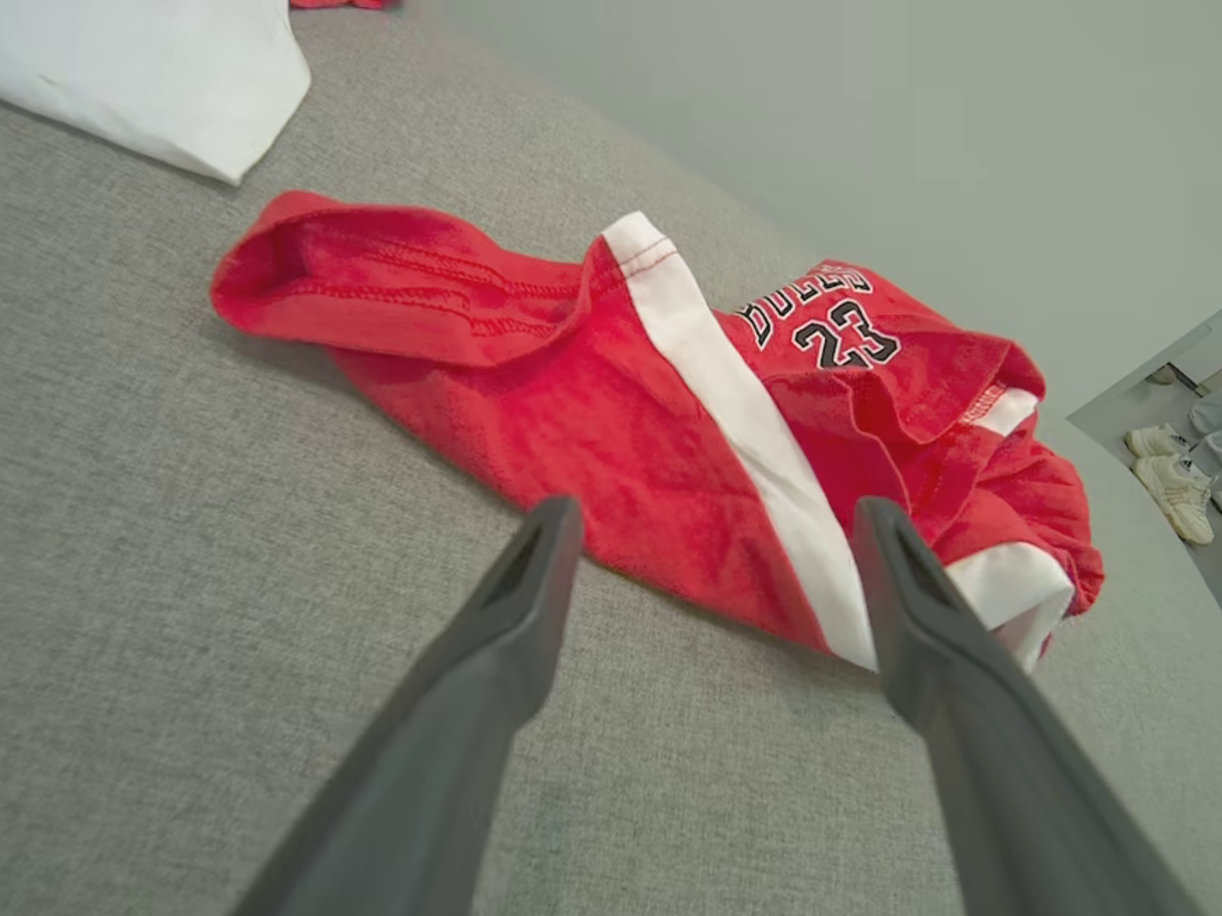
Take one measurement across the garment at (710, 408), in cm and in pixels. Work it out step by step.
Physical span ≈ 27.3 cm
Opposite edges: (254, 226), (1103, 566)
Span in the image = √((1103 − 254)² + (566 − 226)²) = 915 px
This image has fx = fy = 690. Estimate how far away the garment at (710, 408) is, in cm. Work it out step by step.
Distance = focal length × physical span ÷ span in the image = 690 × 27.3 ÷ 915 = 20.6 cm
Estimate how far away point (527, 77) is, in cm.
34.4
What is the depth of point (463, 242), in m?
0.187
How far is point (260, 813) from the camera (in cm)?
12.6
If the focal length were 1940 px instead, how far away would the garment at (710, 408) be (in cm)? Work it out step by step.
Distance = focal length × physical span ÷ span in the image = 1940 × 27.3 ÷ 915 = 57.9 cm
